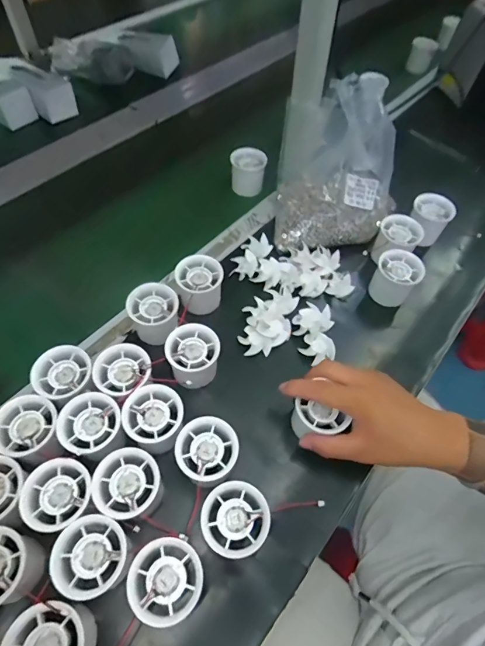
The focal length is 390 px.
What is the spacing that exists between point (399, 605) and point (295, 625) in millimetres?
119

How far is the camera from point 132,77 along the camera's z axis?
838 mm

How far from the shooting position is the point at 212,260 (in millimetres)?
467

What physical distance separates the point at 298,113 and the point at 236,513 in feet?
1.60

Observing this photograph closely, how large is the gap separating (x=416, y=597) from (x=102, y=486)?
1.100 ft

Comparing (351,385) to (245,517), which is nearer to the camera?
(245,517)

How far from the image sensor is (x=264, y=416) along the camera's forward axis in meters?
0.46

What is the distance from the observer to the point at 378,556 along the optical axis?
0.50 m

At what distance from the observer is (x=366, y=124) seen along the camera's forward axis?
48.2 centimetres

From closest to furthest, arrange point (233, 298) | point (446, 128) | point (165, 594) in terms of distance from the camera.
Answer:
point (165, 594) < point (233, 298) < point (446, 128)

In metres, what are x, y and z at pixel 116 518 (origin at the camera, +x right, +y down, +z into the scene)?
(-0.104, 0.162, 0.320)

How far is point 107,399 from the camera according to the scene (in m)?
0.37

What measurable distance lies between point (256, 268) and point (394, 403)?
0.799 feet

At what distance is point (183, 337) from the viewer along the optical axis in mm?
420

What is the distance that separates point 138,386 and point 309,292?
24.9 cm

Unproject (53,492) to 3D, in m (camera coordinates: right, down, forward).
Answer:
(-0.164, 0.147, 0.336)

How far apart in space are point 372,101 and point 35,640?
2.016 ft

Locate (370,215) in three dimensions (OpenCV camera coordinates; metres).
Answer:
(0.181, -0.152, 0.547)

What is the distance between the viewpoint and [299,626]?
0.43 metres

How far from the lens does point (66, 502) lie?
33.2 cm

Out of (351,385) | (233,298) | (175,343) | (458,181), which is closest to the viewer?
(351,385)

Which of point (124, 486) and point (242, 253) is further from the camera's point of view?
point (242, 253)

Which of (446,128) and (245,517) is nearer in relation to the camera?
(245,517)
